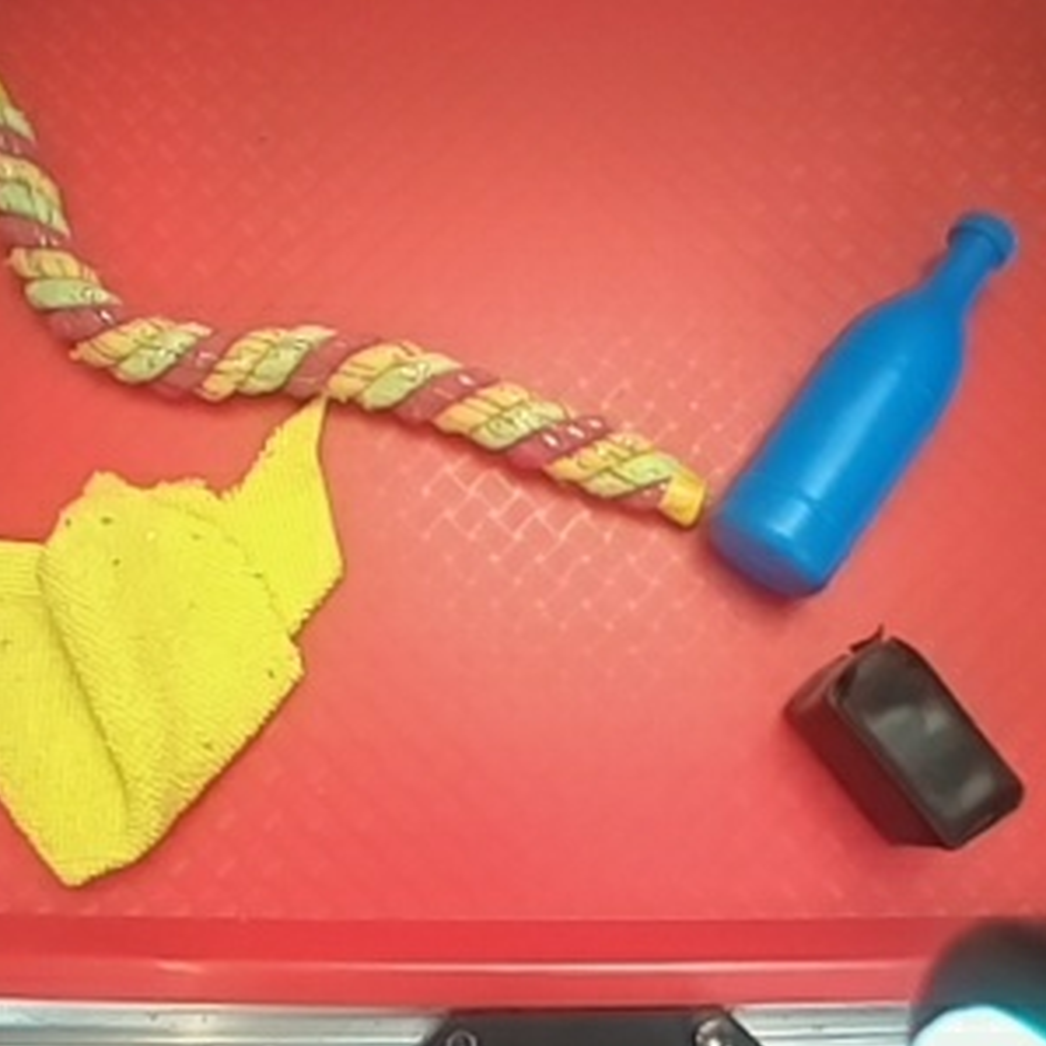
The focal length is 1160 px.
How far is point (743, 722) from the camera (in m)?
0.29
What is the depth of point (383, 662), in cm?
28.9
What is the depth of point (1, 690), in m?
0.28
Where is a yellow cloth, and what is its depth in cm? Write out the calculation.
Location: (103, 662)
Opposite edges: (78, 502), (166, 830)
Size in the image = sqrt((166 - 78)^2 + (830 - 502)^2) = 340 px
True size ≈ 8.0 cm
Distance = focal length * true size / size in the image = 1160 * 8.0 / 340 = 27.3 cm
